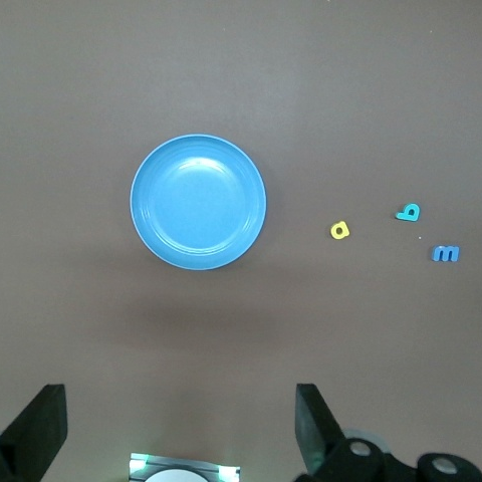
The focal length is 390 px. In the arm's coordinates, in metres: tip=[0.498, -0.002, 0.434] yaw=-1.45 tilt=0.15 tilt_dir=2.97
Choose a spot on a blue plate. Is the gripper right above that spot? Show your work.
Blue plate: at (198, 196)
Where the gripper would land: (212, 219)
Error right in the picture ≈ -0.021 m
Error up in the picture ≈ 0.036 m
Picture right, in the arm's axes = (cos(yaw), sin(yaw)) = (cos(-1.45), sin(-1.45)) = (0.121, -0.993)
Picture up, in the arm's axes = (-sin(yaw), cos(yaw)) = (0.993, 0.121)
Move = error right × picture right + error up × picture up = -0.021 × (0.121, -0.993) + 0.036 × (0.993, 0.121) = (0.033, 0.025) m
Goal = tip + move = (0.498, -0.002) + (0.033, 0.025) = (0.531, 0.023) m
Length of the move = √(0.033² + 0.025²) = 0.041 m
Lined up (within 0.02 m)? 0.041 ≥ 0.02, so no
